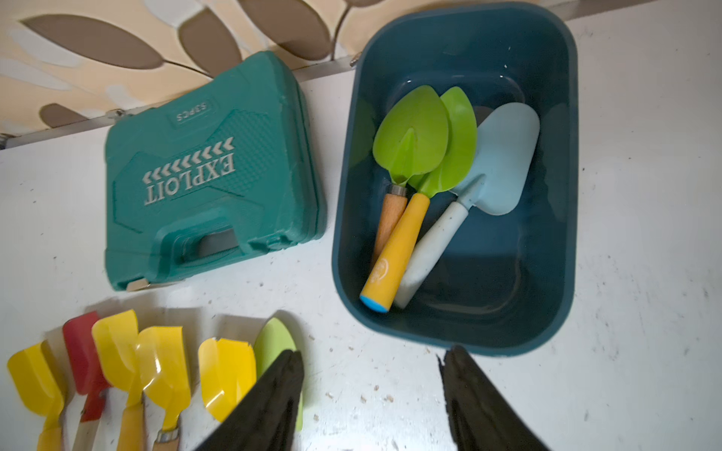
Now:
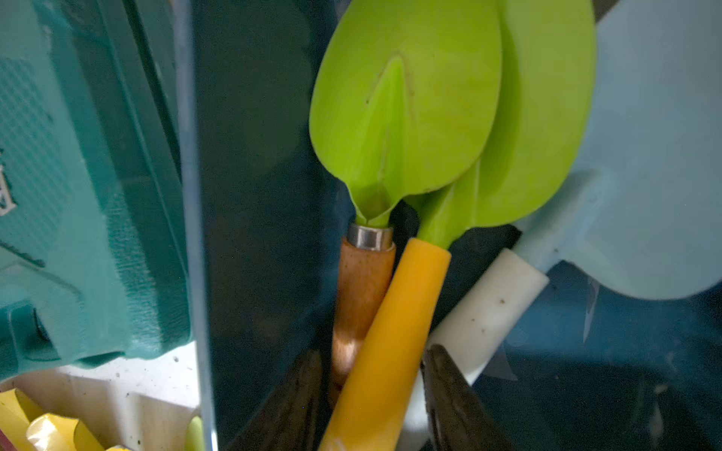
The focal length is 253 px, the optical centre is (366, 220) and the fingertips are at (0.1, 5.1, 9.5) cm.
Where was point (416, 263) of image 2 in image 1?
[416, 200]
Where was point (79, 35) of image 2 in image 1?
[289, 107]
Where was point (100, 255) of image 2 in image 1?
[284, 188]
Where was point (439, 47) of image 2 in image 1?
[426, 127]
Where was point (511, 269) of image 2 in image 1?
[454, 206]
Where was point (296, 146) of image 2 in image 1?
[369, 156]
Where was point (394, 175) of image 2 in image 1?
[408, 170]
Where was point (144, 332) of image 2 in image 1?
[297, 222]
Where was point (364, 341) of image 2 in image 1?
[393, 231]
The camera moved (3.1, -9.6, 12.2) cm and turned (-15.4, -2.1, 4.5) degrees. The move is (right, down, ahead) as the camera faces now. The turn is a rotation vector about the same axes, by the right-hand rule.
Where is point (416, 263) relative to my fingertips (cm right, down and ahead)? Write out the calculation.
Same point in image 1: (416, 200)
Lens distortion: small
Without the rotation = (416, 200) rotated by (15.4, 2.1, -4.5) degrees = (425, 123)
Parallax in y = 123 - 263 = -140 px
Pixels from centre = 123 - 220 = -97 px
Depth = (focal length * move down - pixels from centre * move ahead) / parallax = (253 * (-9.6) - (-97) * 12.2) / (-140) = (-2428.8 - (-1183.4)) / (-140) = -1245.4 / (-140) = 8.9 cm
Right of the camera = (x - centre x) * depth / focal length = (416 - 366) * 8.9 / 253 = 1.8 cm
Down from the camera = (y - centre y) * depth / focal length = (263 - 220) * 8.9 / 253 = 1.5 cm
Offset = (right, down, depth) - fingertips = (1.8, 1.5, 8.9) - (0.1, 5.1, 9.5) = (1.7, -3.6, -0.6) cm
Would the fingertips close on that exact spot? no
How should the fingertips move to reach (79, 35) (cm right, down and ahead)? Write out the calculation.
Same point in image 1: (289, 107)
Lens distortion: small
Without the rotation = (289, 107) rotated by (15.4, 2.1, -4.5) degrees = (274, 22)
Parallax in x = 274 - 79 = 195 px
Pixels from centre = 274 - 366 = -92 px
Depth = (focal length * move right - pixels from centre * move ahead) / parallax = (253 * 3.1 - (-92) * 12.2) / 195 = (784.3 - (-1122.4)) / 195 = 1906.7 / 195 = 9.8 cm
Right of the camera ~ -11.2 cm
Down from the camera ~ -6.6 cm
Offset = (right, down, depth) - fingertips = (-11.2, -6.6, 9.8) - (0.1, 5.1, 9.5) = (-11.3, -11.7, 0.3) cm
Would the fingertips close on that exact spot? no
